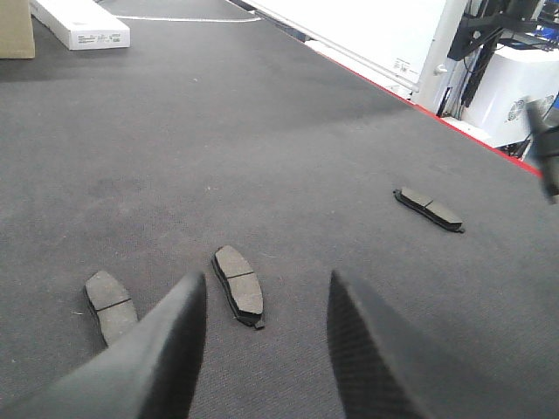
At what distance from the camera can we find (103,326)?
1.263 feet

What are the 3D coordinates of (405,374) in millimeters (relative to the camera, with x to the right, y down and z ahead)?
(24, 31, 74)

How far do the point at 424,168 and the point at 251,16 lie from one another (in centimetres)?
100.8

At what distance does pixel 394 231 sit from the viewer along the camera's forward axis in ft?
1.960

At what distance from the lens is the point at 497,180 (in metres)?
0.776

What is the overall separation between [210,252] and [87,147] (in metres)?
0.281

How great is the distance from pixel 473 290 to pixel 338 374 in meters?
0.483

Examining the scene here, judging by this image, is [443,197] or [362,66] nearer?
[443,197]

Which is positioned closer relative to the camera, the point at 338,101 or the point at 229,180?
the point at 229,180

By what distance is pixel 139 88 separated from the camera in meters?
0.857

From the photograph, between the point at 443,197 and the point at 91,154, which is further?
the point at 443,197

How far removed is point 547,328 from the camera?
1.615 feet

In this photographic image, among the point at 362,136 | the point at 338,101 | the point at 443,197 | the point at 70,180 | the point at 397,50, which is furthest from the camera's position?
the point at 397,50

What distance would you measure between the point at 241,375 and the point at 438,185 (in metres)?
0.496

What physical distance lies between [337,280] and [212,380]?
303 mm

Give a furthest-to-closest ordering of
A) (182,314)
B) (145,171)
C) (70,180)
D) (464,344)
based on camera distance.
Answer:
(145,171)
(70,180)
(464,344)
(182,314)

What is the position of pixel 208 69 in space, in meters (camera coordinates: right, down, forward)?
(-0.140, -0.287, 1.016)

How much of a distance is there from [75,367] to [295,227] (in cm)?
30.2

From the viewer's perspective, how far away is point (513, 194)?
74.1cm

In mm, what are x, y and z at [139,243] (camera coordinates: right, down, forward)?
(-147, 61, 495)

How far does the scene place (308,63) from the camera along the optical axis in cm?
118.5

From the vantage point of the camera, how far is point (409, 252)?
56.4cm

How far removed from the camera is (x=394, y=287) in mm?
506
